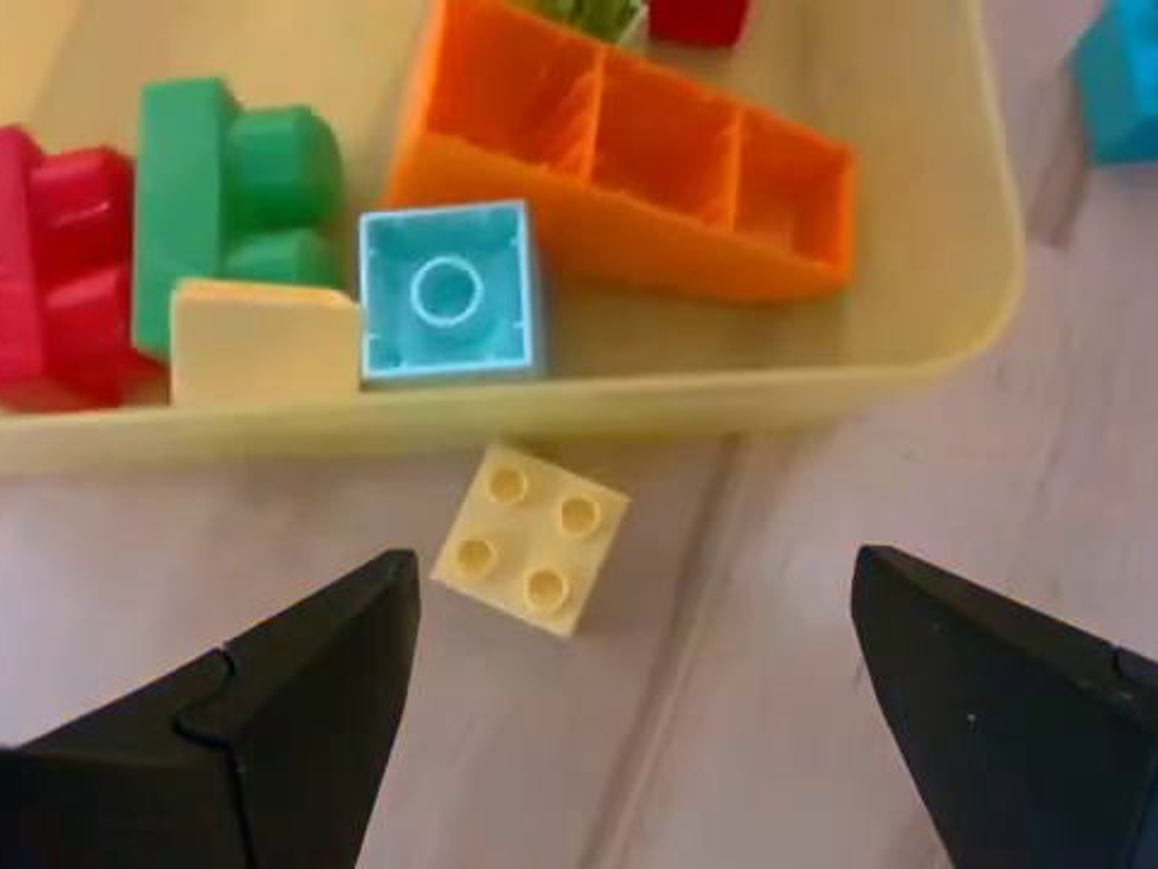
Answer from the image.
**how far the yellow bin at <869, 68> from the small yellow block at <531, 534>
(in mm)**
144 mm

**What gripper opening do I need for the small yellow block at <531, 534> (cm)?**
3.1 cm

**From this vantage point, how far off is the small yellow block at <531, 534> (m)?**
0.161 m

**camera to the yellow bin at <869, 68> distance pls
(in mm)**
194 mm

